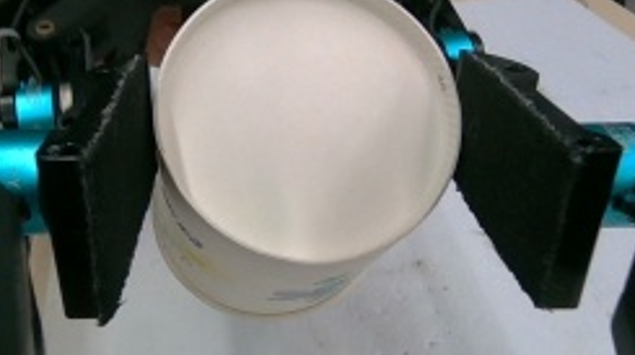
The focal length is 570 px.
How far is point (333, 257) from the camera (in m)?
0.091
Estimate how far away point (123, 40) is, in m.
0.163
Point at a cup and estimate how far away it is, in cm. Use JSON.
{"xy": [307, 110], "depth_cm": 10.0}
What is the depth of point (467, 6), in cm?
57.6
